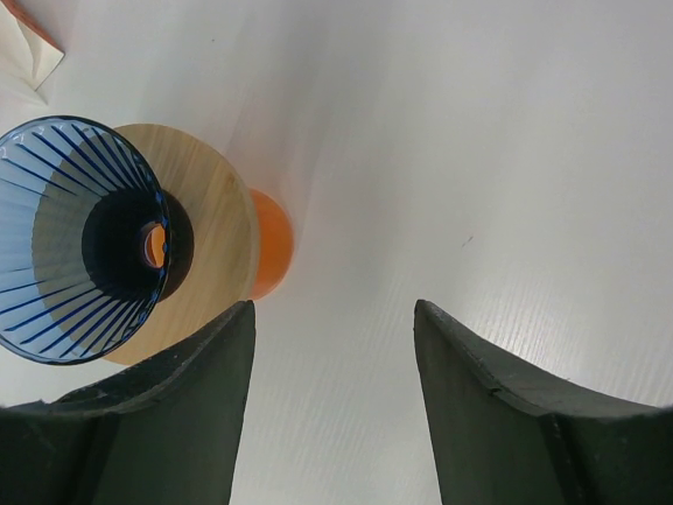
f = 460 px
How far off is the surface at (485,251) from whoever took this picture? No need to be exact. 328 mm.
Estimate the distance that separates the surface at (205,345) and the surface at (485,251). No need to be exact. 265 mm.
From where this photo was taken, how far away is the surface at (159,42)? No need to be exact. 381 mm.
Give me the depth of the surface at (465,158). No need to be exact. 333 mm.
Checking: how far is the surface at (358,161) from my camera right now? No need to be exact. 347 mm.
At what distance from the camera does the surface at (98,200) appear? No need to be exact. 223 mm.
